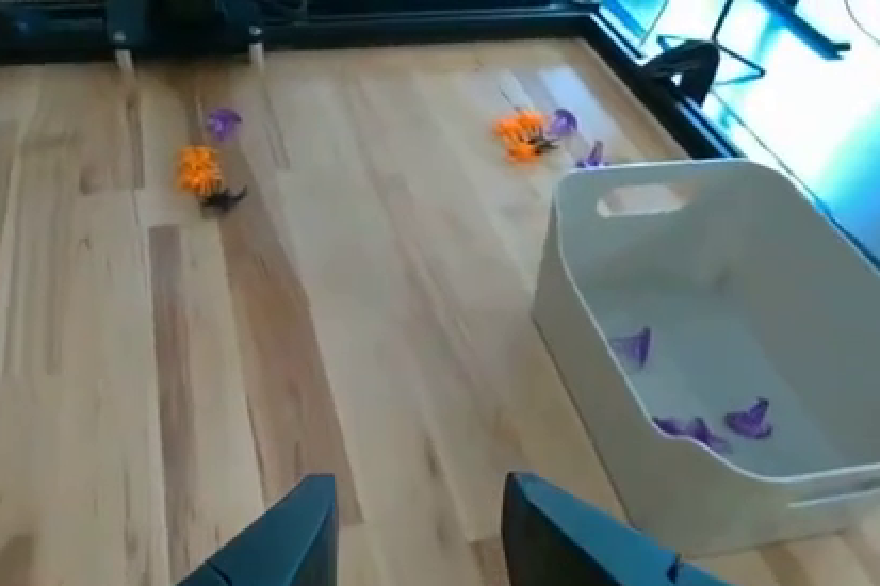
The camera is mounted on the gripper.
Tell me the width of the white bin in the real world. (in centimetres)
15.4 centimetres
what is distance of the white bin to the camera
(in centimetres)
38.3 centimetres
